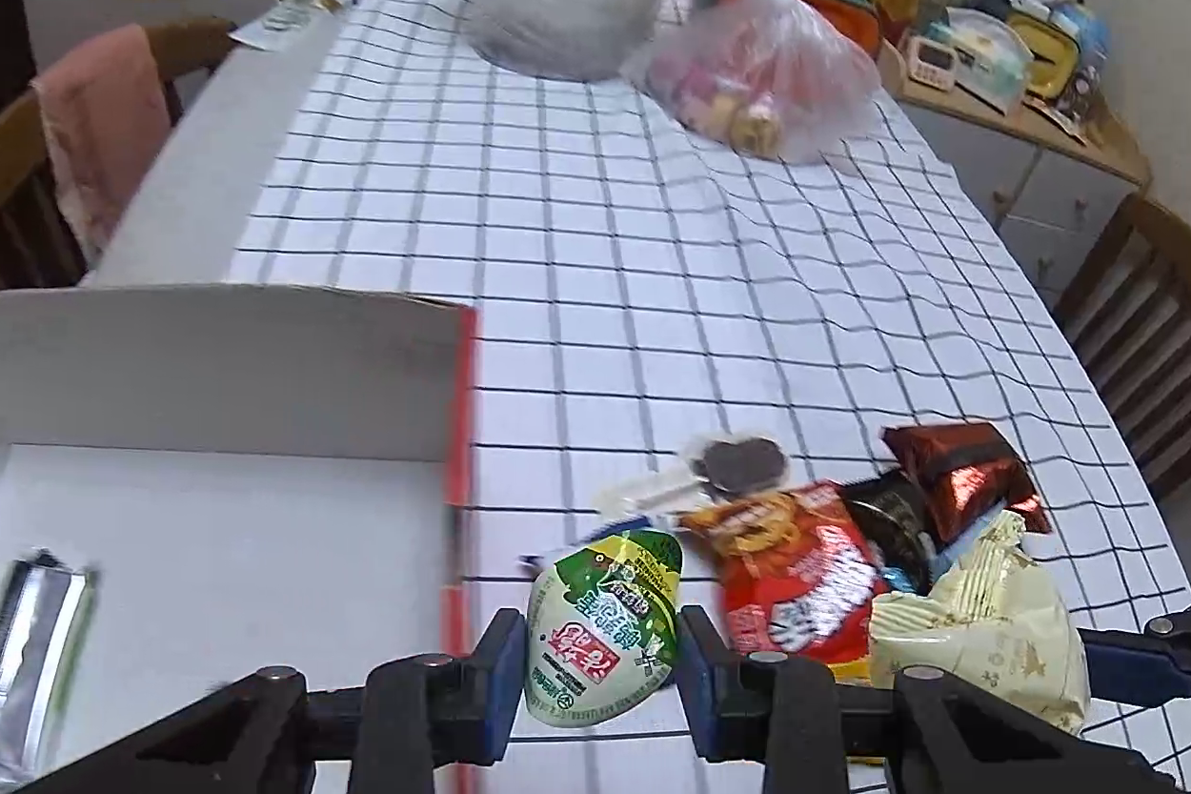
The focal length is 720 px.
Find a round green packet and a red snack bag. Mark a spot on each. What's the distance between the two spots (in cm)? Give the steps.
Round green packet: pixel (604, 604), depth ≈ 14.1 cm
Red snack bag: pixel (799, 579), depth ≈ 32.3 cm
Difference in the image plane ≈ 9.7 cm
Depth difference = 32.3 − 14.1 = 18.2 cm
Straight-line distance = √(difference in the image plane² + depth difference²) = √(9.7² + 18.2²) = 20.6 cm
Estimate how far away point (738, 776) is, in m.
0.288
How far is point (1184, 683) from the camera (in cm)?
11.9
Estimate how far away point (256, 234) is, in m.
0.432
